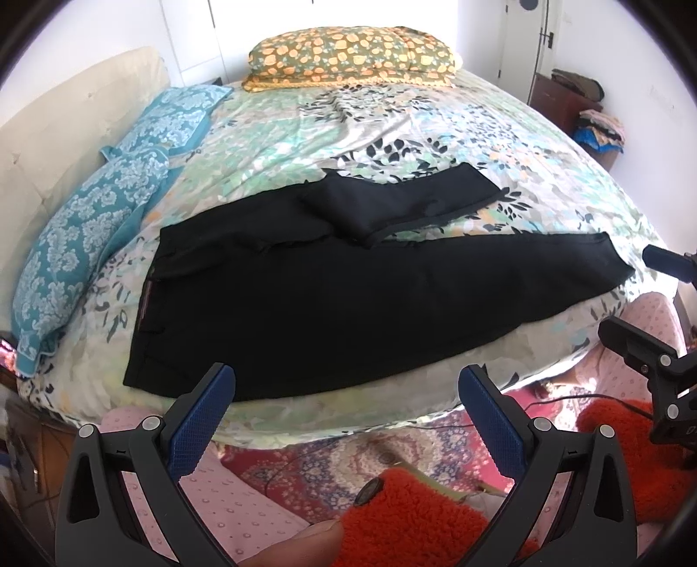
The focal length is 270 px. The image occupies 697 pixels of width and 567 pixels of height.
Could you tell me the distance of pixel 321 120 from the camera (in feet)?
2.399

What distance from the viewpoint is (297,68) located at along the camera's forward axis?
834mm

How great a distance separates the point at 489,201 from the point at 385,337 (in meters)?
0.360

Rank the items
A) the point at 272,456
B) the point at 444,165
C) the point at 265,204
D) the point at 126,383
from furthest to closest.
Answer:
the point at 272,456 > the point at 444,165 > the point at 265,204 > the point at 126,383

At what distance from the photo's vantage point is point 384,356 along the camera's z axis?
1.001ft

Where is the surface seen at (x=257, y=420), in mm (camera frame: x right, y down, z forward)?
(-106, 160, 287)

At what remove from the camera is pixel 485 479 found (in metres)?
0.535

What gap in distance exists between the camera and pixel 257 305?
1.154ft

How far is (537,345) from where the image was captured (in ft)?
0.972

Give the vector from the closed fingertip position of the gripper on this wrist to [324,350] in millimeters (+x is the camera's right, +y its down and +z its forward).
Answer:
(-24, 39, 182)

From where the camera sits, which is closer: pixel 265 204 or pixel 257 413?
pixel 257 413

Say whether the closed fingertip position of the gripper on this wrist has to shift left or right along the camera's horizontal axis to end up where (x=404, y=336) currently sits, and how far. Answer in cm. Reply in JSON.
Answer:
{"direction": "right", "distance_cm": 7.2}

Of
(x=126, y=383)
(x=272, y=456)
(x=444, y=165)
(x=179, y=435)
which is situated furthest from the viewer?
(x=272, y=456)

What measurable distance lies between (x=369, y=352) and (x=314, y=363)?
0.217 ft

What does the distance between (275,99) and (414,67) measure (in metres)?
0.621

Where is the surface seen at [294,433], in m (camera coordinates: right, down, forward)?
(-0.061, 0.176, 0.290)

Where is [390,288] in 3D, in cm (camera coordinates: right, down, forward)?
(6.1, -0.1, 35.4)

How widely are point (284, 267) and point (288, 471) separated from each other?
0.572 m

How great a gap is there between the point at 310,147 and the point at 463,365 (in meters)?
0.612

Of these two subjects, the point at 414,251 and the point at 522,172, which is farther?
the point at 522,172

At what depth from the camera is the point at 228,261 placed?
1.291 ft

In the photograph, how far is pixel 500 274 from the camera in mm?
353

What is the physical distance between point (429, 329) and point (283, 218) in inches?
11.71

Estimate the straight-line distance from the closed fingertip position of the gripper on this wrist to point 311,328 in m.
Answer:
0.203

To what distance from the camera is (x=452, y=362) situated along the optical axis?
0.976 feet

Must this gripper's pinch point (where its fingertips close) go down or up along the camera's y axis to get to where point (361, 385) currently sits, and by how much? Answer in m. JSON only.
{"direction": "down", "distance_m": 0.076}

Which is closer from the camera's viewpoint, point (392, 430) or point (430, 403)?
point (430, 403)
